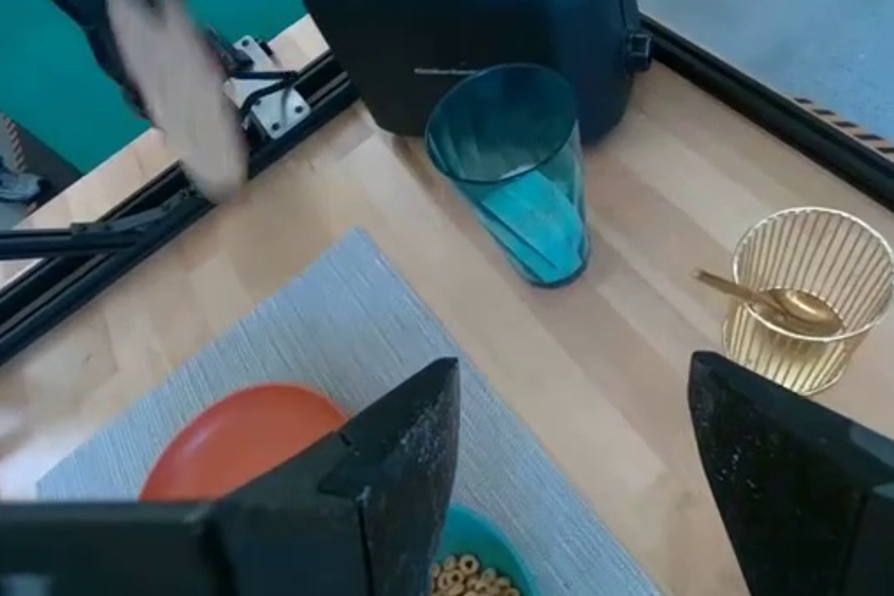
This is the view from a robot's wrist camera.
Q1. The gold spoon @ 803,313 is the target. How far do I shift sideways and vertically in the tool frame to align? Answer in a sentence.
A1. The in-plane displacement from the gripper axis to the gold spoon @ 803,313 amounts to 16.8 cm to the right and 8.0 cm down.

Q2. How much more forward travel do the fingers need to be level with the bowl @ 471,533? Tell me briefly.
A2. Around 17.1 cm forward.

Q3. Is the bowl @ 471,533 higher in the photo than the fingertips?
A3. No.

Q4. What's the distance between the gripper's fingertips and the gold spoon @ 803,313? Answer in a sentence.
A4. Distance is 29.5 cm.

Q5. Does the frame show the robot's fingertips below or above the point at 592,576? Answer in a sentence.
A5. In the frame, the robot's fingertips are above the point at 592,576.

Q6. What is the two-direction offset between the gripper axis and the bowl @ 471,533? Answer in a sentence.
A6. The move is 3.7 cm to the left and 19.7 cm down.

